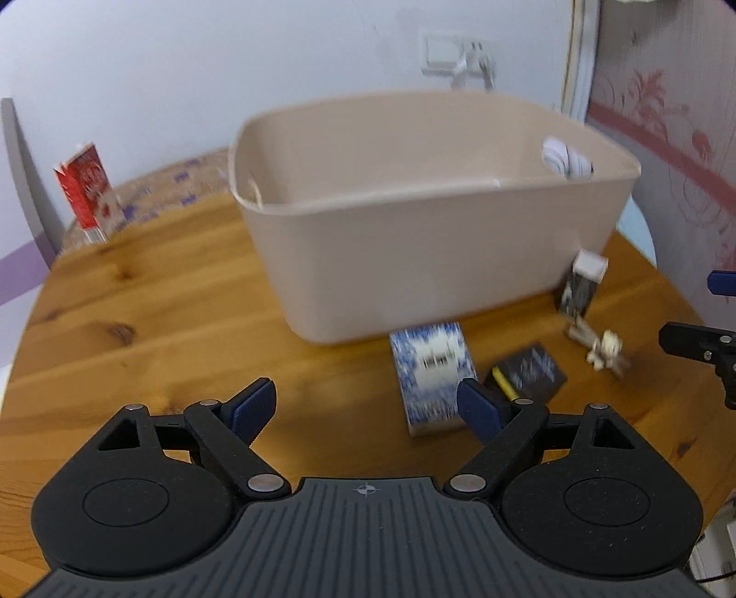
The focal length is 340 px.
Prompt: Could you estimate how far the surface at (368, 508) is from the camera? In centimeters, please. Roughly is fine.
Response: about 5 cm

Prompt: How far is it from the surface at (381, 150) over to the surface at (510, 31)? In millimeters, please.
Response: about 531 mm

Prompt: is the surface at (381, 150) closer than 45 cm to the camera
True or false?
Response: true

